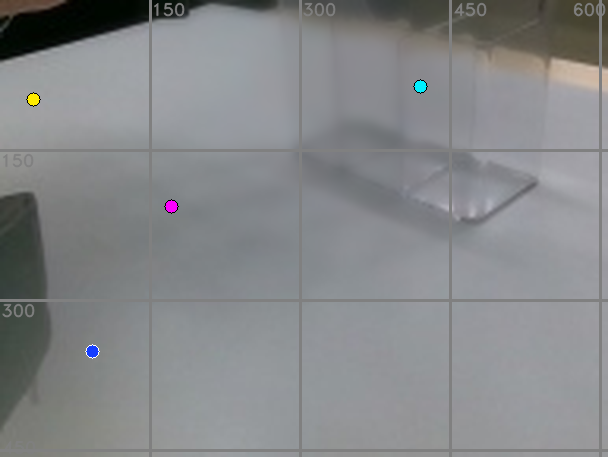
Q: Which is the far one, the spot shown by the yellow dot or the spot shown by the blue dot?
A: the spot shown by the yellow dot
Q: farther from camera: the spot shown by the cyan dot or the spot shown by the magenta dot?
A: the spot shown by the magenta dot
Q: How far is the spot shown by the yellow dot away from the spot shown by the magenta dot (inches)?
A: 8.7 inches
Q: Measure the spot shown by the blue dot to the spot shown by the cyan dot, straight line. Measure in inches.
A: 6.7 inches
